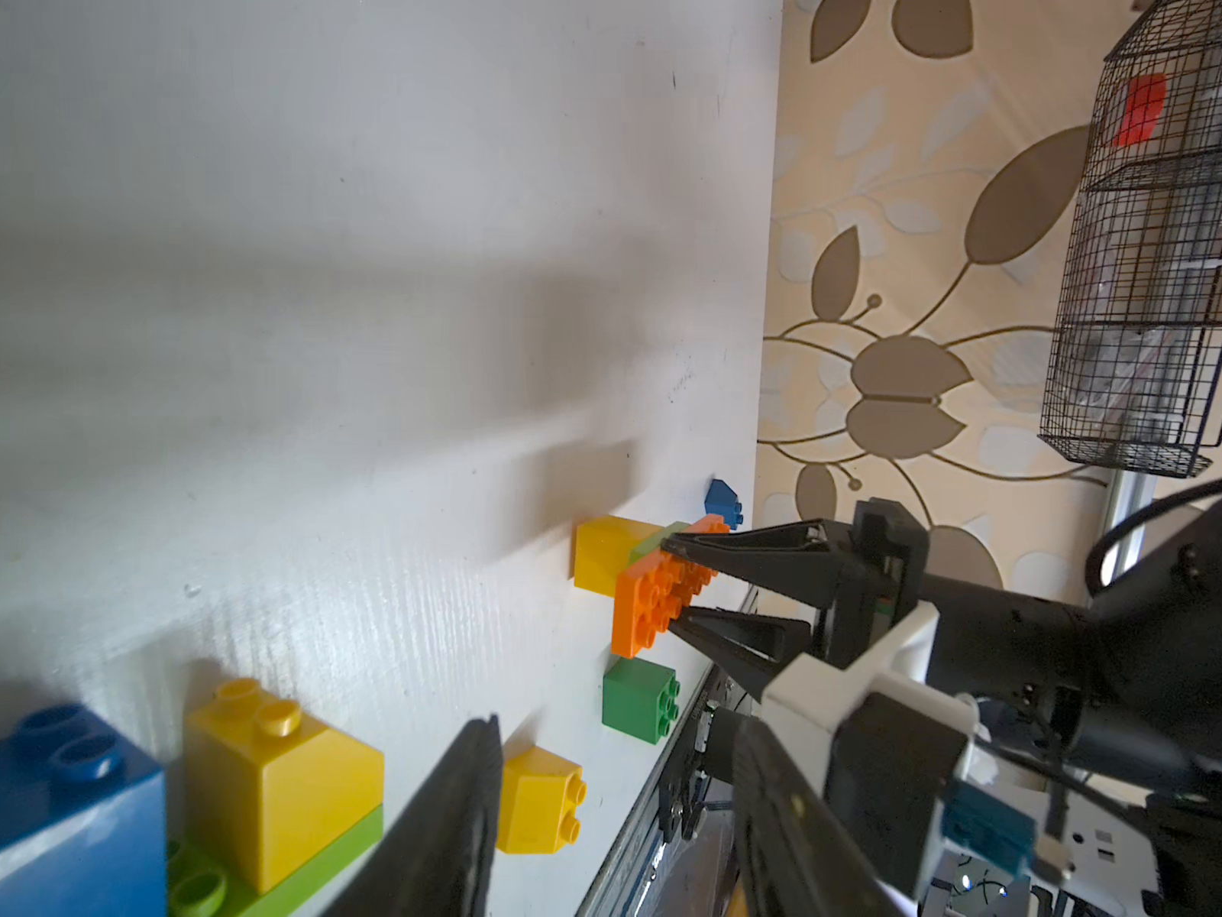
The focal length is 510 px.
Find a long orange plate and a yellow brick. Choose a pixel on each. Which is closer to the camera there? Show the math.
Long orange plate: at (648, 601), depth ≈ 23.7 cm
Yellow brick: at (276, 784), depth ≈ 10.8 cm
Compare the depths: 10.8 < 23.7
Answer: yellow brick
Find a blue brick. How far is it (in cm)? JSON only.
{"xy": [23, 810], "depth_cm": 7.9}
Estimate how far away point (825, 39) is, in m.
0.626
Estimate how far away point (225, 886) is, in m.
0.106
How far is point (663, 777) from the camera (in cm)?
44.6
